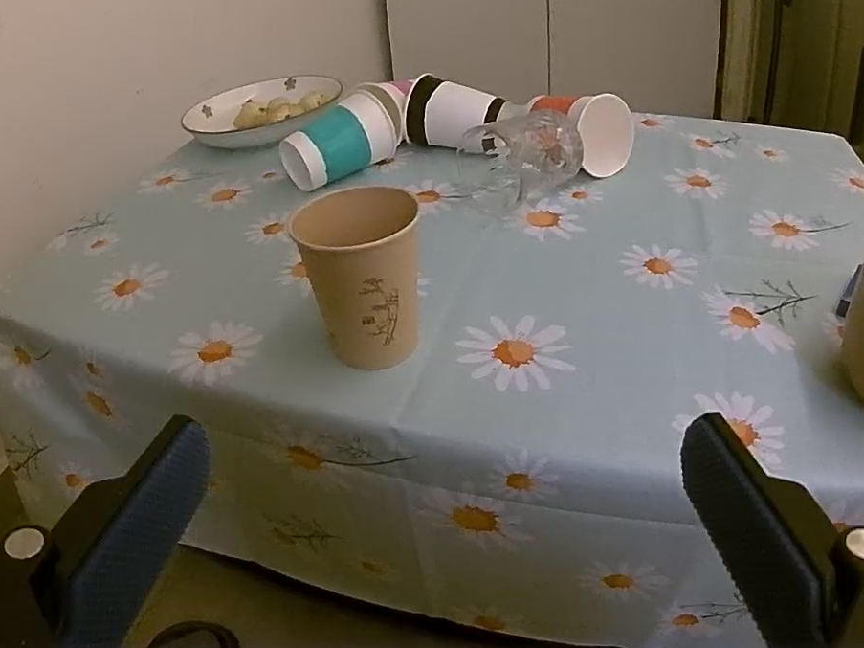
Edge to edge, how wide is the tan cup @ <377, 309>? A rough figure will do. 6 cm
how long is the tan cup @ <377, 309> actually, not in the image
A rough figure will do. 10 cm
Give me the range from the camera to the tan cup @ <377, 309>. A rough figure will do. 31 cm
